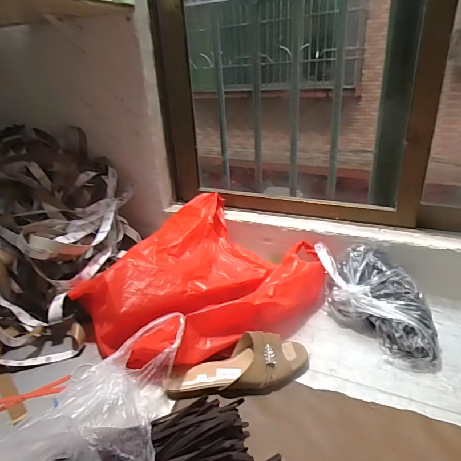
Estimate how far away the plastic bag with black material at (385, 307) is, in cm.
68.4
